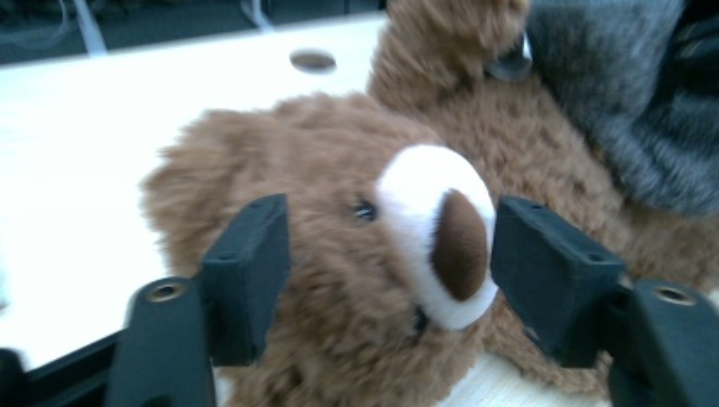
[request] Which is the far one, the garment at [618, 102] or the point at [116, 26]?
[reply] The point at [116, 26]
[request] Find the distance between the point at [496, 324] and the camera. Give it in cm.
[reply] Approximately 19.5 cm
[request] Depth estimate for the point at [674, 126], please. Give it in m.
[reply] Approximately 0.172 m
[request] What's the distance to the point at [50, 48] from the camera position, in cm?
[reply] Approximately 147.0 cm
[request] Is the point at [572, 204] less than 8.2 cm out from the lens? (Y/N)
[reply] N
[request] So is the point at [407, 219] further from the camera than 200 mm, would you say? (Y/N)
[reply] N
